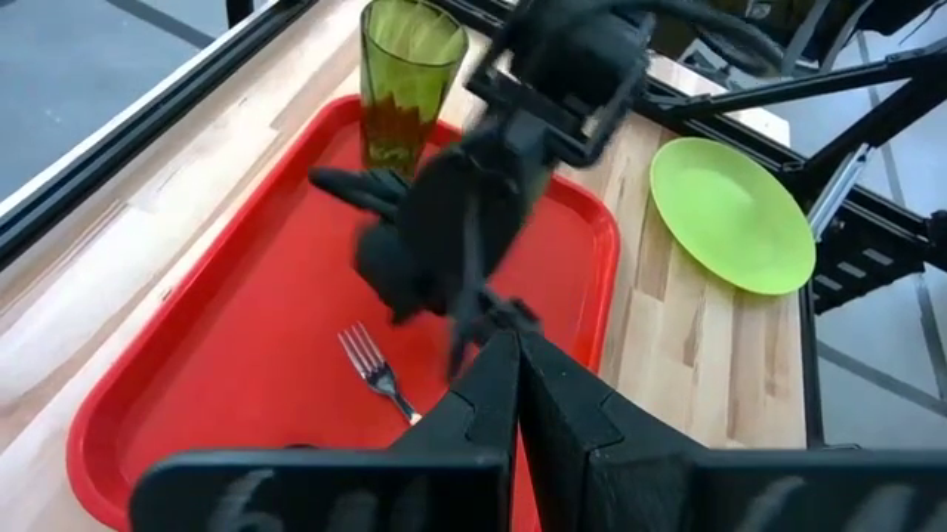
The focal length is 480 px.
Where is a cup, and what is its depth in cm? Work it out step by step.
Pixel: (412, 36)
Endpoints: (361, 90), (447, 90)
Apparent size = 447 - 361 = 86 px
Real size ≈ 7.7 cm
Depth = focal length * real size / apparent size = 480 * 7.7 / 86 = 43.0 cm
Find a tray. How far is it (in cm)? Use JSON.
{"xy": [231, 377], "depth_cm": 36.8}
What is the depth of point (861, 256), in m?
0.80
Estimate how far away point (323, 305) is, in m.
0.42
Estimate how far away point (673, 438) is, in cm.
6.0
